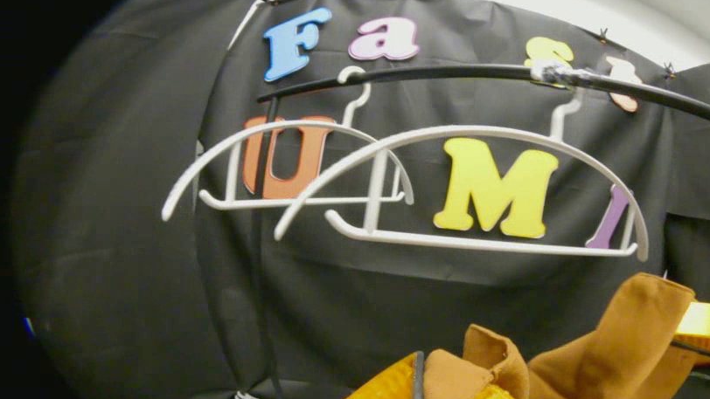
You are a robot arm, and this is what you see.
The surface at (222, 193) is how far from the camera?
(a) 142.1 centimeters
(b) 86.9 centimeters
b
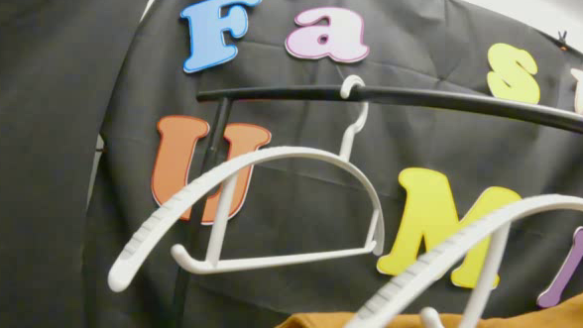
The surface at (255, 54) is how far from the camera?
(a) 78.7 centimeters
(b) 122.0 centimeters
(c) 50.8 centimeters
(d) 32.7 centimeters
a
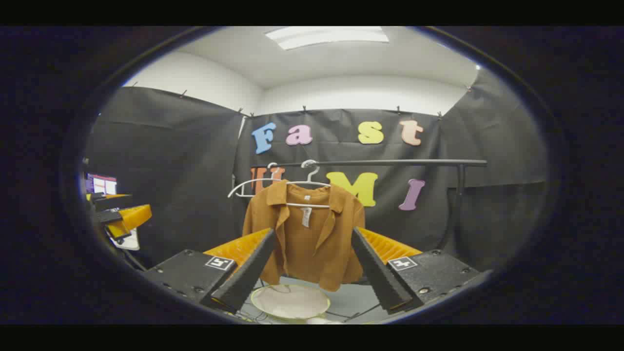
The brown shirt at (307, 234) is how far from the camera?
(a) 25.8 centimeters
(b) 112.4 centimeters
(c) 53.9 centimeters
c
